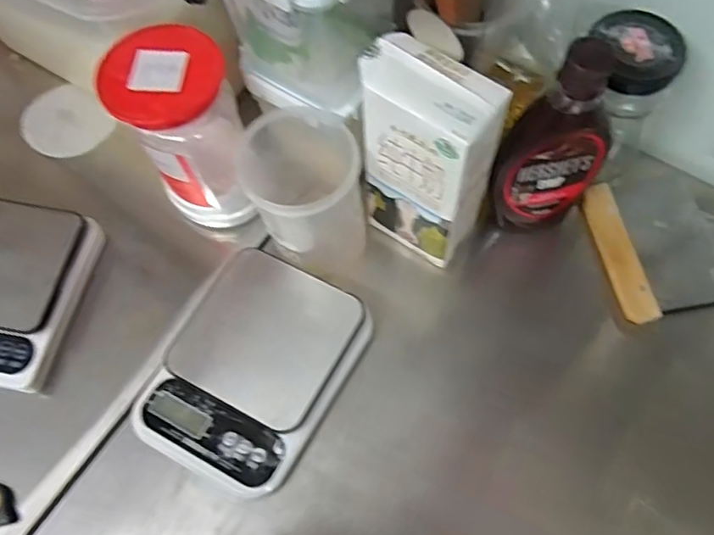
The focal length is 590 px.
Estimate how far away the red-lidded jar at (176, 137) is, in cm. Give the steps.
Edge pixels: (127, 34), (256, 216)
True size ≈ 19.9 cm
Size in pixels = √((256 − 127)² + (216 − 34)²) = 223 px
Distance = focal length × true size / size in pixels = 590 × 19.9 / 223 = 52.7 cm
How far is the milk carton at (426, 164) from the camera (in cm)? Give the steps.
Edge pixels: (436, 51), (436, 266)
True size ≈ 18.5 cm
Size in pixels = 266 − 51 = 215 px
Distance = focal length × true size / size in pixels = 590 × 18.5 / 215 = 50.8 cm
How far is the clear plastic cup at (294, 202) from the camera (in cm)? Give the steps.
Edge pixels: (302, 107), (302, 266)
True size ≈ 14.5 cm
Size in pixels = 266 − 107 = 159 px
Distance = focal length × true size / size in pixels = 590 × 14.5 / 159 = 53.8 cm
